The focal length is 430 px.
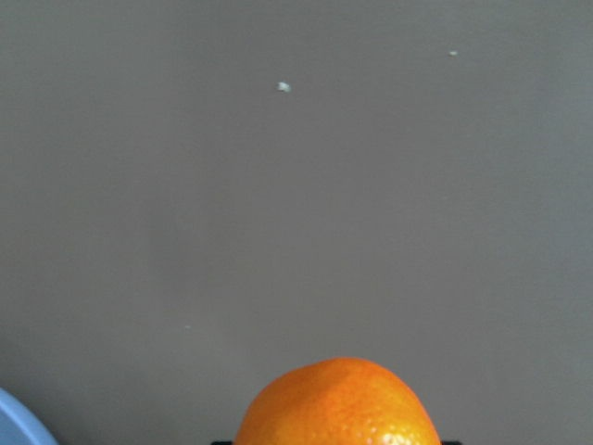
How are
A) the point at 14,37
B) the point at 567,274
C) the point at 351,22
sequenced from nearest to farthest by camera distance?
1. the point at 567,274
2. the point at 351,22
3. the point at 14,37

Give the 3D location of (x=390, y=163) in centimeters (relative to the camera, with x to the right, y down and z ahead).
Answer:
(4.6, -2.8, 21.1)

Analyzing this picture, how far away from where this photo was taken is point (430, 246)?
0.207 meters

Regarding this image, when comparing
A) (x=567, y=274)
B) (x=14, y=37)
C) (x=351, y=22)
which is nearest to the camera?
(x=567, y=274)

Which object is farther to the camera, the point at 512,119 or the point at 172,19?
the point at 172,19

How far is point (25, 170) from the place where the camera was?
25.2 cm

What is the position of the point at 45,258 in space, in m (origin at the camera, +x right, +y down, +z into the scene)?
(-0.146, 0.022, 0.249)

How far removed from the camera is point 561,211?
0.195 meters

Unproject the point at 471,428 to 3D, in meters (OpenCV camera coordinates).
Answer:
(0.081, 0.098, 0.201)

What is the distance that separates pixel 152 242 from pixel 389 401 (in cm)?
15.6

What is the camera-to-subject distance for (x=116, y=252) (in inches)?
9.46

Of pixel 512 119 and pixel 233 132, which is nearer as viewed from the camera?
pixel 512 119

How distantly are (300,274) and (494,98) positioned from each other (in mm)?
126

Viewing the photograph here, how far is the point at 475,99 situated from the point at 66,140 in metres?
0.223

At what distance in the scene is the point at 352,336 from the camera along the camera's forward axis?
21.3 cm

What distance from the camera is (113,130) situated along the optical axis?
0.241 meters

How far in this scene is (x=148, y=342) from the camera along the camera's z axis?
0.772 feet

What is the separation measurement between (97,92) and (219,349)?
0.523ft

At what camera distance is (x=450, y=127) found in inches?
8.10

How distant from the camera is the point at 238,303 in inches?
8.87

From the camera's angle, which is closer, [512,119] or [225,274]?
[512,119]

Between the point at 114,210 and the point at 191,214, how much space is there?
0.152 ft

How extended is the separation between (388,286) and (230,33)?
6.11 inches
